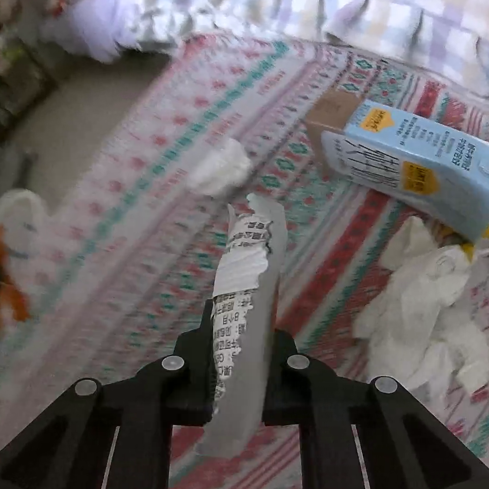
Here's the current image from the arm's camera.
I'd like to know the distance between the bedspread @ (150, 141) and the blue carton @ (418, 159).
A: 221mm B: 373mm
A
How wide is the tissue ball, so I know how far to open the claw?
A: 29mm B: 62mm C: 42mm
C
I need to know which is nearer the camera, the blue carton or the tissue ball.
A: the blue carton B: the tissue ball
A
